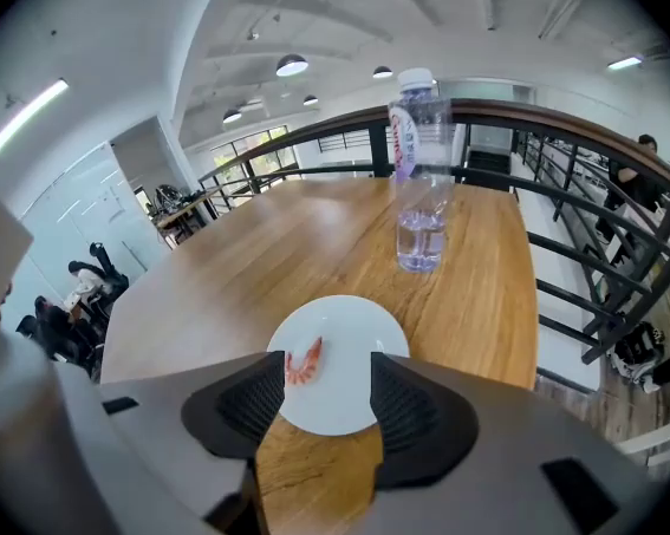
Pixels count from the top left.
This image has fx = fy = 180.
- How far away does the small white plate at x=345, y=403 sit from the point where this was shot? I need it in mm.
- 126 millimetres.
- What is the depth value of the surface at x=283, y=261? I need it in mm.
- 311 millimetres.
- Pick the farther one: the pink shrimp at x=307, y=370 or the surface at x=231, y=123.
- The surface at x=231, y=123.
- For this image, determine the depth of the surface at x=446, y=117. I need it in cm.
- 11.7 centimetres.
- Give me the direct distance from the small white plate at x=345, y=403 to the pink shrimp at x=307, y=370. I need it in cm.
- 4.6 centimetres.
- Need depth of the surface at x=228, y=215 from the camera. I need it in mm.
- 647 millimetres.
